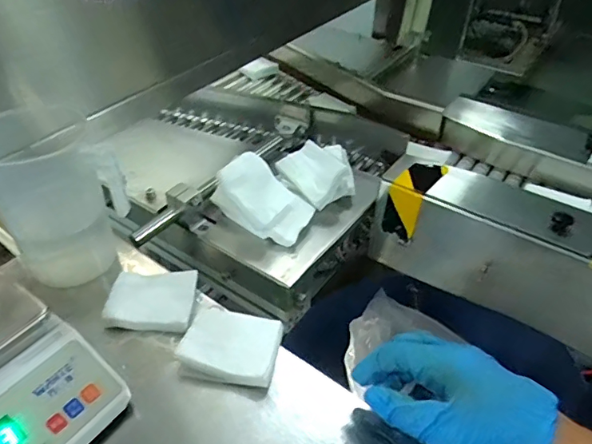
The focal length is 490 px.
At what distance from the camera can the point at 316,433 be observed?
43.2 centimetres

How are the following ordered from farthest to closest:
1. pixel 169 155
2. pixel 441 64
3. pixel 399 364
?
pixel 441 64 → pixel 169 155 → pixel 399 364

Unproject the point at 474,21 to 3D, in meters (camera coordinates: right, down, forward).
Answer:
(0.918, -1.027, 2.496)

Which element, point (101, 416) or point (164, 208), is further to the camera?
point (164, 208)

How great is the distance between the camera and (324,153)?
26.80 inches

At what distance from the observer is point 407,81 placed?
1144 millimetres

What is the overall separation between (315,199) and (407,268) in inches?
7.29

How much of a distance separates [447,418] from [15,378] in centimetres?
34.6

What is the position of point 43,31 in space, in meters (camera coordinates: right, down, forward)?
(-0.940, -0.709, 1.799)

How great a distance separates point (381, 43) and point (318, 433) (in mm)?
925

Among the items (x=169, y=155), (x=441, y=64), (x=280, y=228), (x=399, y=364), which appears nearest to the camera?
(x=399, y=364)

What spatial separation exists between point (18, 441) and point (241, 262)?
12.06 inches

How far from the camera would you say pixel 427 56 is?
3.463 ft

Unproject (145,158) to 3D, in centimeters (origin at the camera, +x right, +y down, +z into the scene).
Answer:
(-23.4, -9.9, 75.3)

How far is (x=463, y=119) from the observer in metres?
0.809

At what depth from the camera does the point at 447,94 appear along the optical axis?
1.084 m

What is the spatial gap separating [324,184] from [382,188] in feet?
0.273

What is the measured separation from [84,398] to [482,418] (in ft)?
1.042

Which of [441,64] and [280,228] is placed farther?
[441,64]

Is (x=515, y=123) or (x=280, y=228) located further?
(x=515, y=123)

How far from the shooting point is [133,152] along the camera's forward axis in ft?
2.488

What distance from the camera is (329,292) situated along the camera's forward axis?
2.992ft

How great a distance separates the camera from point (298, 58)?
96.5cm
